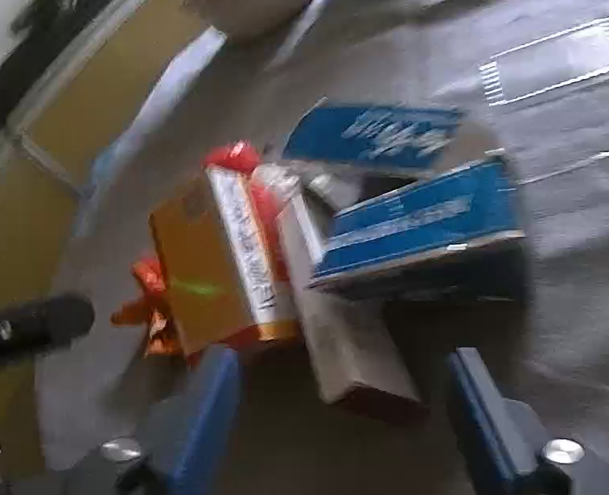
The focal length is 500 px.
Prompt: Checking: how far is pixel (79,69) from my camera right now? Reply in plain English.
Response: Depth: 639 mm.

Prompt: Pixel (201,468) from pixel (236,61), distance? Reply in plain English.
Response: It comes to 498 mm.

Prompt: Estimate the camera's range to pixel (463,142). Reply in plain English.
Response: Somewhere near 179 mm.

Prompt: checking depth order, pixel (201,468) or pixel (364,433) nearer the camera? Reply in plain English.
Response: Pixel (201,468), I think.

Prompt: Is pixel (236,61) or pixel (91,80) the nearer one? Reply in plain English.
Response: Pixel (236,61), by the look of it.

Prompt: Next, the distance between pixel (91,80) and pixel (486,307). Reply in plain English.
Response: About 666 mm apart.

